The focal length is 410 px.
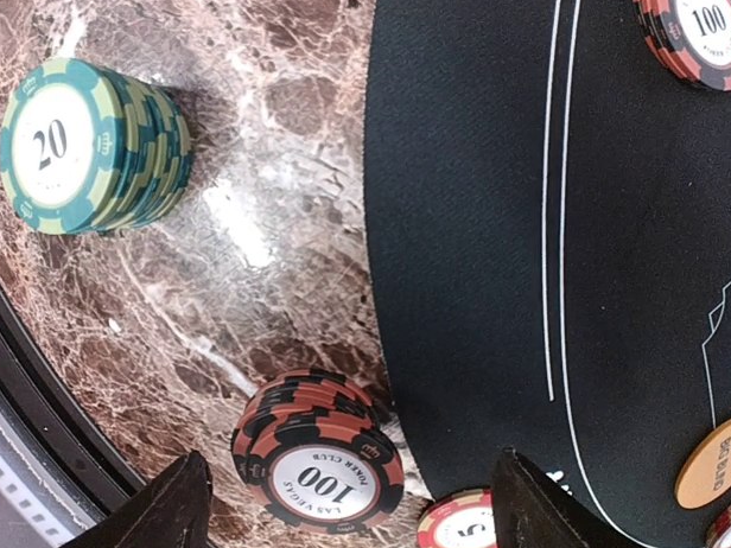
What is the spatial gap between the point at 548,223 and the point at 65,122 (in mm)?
115

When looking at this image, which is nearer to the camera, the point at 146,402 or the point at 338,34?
the point at 338,34

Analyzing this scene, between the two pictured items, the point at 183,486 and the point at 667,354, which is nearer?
the point at 183,486

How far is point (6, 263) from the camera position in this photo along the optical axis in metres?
0.11

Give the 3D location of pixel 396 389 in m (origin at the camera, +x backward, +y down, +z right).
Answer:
(-0.110, 0.032, 0.009)

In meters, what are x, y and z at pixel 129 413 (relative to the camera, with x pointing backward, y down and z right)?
(-0.120, 0.049, -0.082)

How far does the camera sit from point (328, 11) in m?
0.09

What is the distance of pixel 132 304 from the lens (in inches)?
4.27

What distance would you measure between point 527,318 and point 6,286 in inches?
6.95

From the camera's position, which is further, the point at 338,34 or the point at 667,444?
the point at 667,444

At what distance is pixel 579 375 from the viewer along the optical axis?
0.352ft

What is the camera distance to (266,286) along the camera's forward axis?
0.345 ft

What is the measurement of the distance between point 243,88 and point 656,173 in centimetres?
11.3

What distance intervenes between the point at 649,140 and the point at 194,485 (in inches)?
5.78

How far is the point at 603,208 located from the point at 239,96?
0.322 feet

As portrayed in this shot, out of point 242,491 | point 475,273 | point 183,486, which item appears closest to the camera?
point 183,486

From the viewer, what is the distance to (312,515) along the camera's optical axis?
0.306 ft

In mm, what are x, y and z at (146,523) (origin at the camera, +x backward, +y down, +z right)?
(-59, 47, -41)

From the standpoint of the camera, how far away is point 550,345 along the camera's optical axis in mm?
105

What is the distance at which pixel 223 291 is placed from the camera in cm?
10.6

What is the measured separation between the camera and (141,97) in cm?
7.4

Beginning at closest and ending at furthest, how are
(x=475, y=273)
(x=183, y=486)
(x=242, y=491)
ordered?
(x=183, y=486), (x=475, y=273), (x=242, y=491)

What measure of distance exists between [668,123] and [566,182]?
1.53 inches
